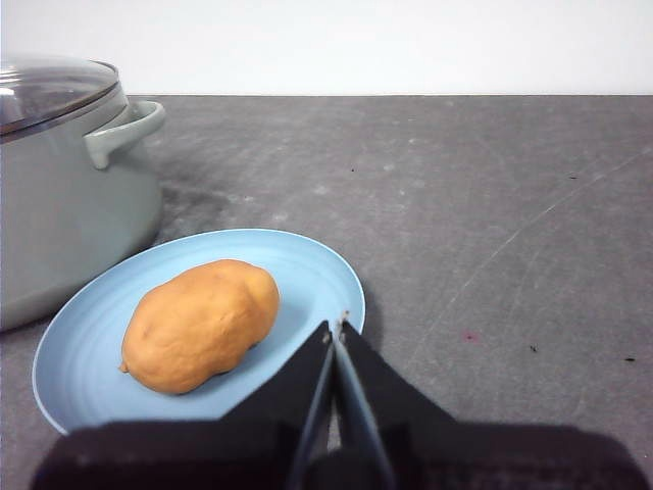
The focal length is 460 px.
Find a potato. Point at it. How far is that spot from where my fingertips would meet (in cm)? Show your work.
Where the fingertips would meet: at (334, 332), depth ≈ 13.4 cm
Potato: at (201, 323), depth ≈ 24.8 cm
Ahead = object depth - fingertip depth = 24.8 - 13.4 = 11.4 cm
Right of the fingertips ≈ -7.2 cm
Down from the fingertips ≈ 1.7 cm
Distance = √(ahead² + right² + down²) = √(11.4² + (-7.2)² + 1.7²) = 13.6 cm
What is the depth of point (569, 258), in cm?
35.2
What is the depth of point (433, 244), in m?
0.382
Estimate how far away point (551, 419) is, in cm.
24.1
